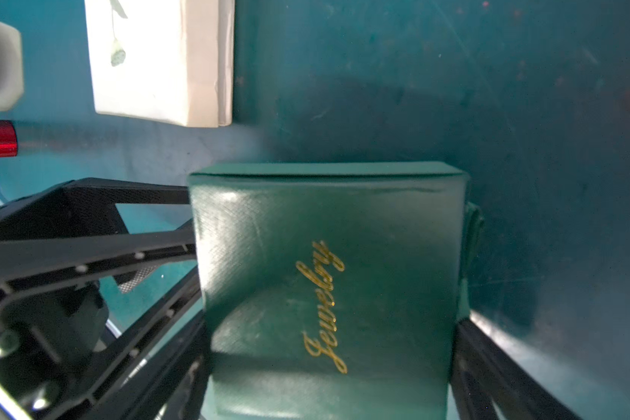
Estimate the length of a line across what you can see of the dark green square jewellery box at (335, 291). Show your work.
Actual span ≈ 7.9 cm
Edge pixels: (204, 293), (460, 290)
Apparent span = sqrt((460 - 204)^2 + (293 - 290)^2) = 256 px
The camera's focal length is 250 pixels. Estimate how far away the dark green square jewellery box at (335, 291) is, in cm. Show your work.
Distance = focal length * actual span / apparent span = 250 * 7.9 / 256 = 7.7 cm
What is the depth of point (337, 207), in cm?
7.3
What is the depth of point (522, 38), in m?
0.090
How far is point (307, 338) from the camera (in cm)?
8.1
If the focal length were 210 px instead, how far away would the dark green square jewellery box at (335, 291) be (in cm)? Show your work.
Distance = focal length * actual span / apparent span = 210 * 7.9 / 256 = 6.5 cm
